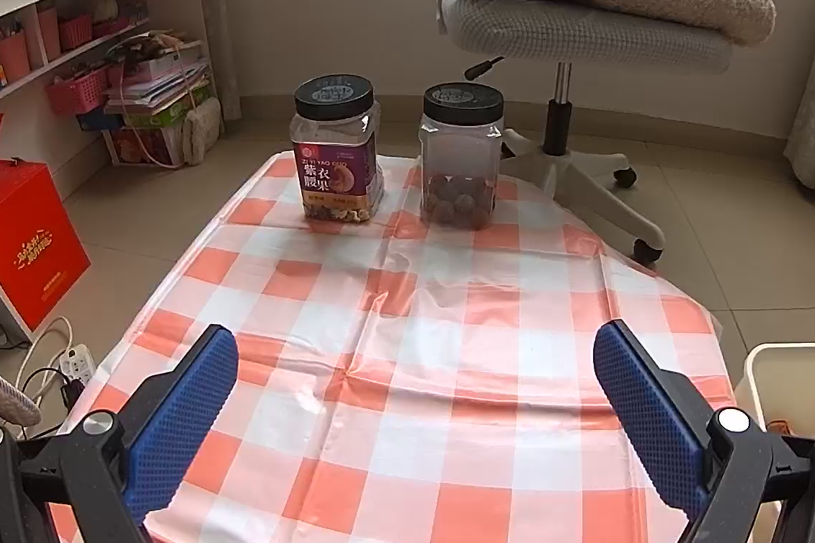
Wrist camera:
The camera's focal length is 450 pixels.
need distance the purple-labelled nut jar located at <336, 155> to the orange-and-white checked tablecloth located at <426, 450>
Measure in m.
Approximately 0.334 m
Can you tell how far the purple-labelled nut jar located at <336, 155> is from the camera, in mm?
Approximately 509 mm
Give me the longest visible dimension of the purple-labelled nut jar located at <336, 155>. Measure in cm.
Approximately 18.9 cm
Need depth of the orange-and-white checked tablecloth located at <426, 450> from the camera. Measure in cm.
Approximately 31.8 cm
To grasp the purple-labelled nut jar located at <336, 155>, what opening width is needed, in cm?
Approximately 9.8 cm
